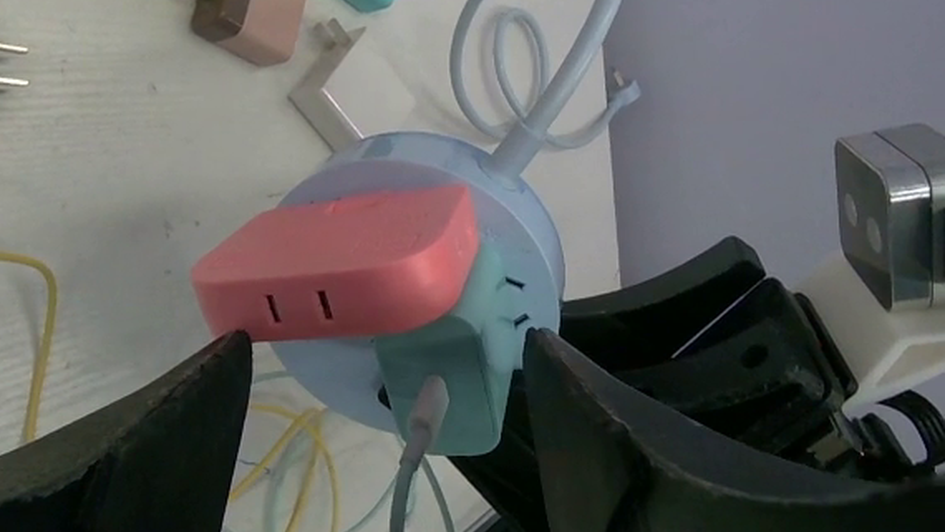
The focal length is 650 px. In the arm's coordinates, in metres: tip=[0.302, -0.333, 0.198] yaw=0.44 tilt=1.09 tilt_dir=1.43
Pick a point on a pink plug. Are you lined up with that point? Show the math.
Pink plug: pixel (372, 264)
Where the gripper would land, going straight down: (80, 284)
Gap right in the picture: about -0.013 m (as if seen from straight overhead; perspective puts the point's pixel right of the landing spot)
Gap up in the picture: about 0.018 m
Picture right, in the arm's axes = (cos(yaw), sin(yaw)) = (cos(0.44), sin(0.44)) = (0.905, 0.426)
Picture up, in the arm's axes = (-sin(yaw), cos(yaw)) = (-0.426, 0.905)
Move = gap right * picture right + gap up * picture up = -0.013 * (0.905, 0.426) + 0.018 * (-0.426, 0.905) = (-0.019, 0.011) m
Goal = tip + move = (0.302, -0.333) + (-0.019, 0.011) = (0.283, -0.322) m
Distance to move = sqrt((-0.019)^2 + 0.011^2) = 0.022 m
Lined up (within 0.02 m)? 0.022 >= 0.02, so no
